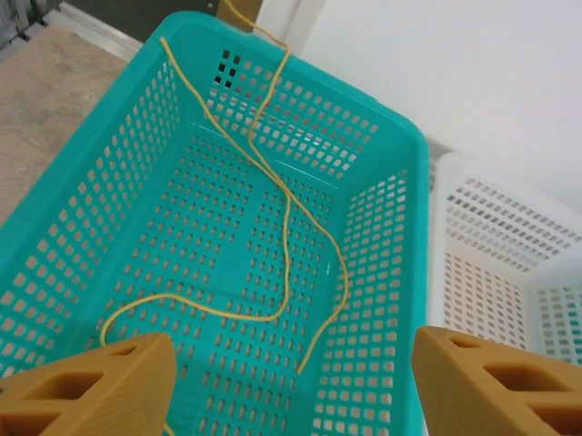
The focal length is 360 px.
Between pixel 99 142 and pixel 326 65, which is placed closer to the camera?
pixel 99 142

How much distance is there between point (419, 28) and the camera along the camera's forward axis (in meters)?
0.37

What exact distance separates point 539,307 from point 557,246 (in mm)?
78

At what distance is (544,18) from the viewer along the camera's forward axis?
32.8 cm

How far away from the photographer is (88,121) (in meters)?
0.23

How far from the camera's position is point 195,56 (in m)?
0.32

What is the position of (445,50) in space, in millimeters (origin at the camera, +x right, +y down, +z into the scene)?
(171, -179, 380)

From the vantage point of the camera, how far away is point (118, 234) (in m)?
0.29

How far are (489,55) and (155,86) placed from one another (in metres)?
0.34

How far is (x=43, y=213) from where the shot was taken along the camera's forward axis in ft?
0.64

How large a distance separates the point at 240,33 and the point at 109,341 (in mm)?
277

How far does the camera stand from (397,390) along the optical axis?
0.760 feet

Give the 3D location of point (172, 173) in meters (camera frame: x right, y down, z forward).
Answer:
(-0.111, -0.041, 0.341)

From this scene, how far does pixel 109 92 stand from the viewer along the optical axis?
24.5cm

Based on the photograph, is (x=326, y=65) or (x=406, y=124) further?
(x=326, y=65)

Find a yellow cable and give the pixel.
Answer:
(287,218)

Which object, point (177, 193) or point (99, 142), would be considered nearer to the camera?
point (99, 142)

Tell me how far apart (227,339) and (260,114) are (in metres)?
0.22
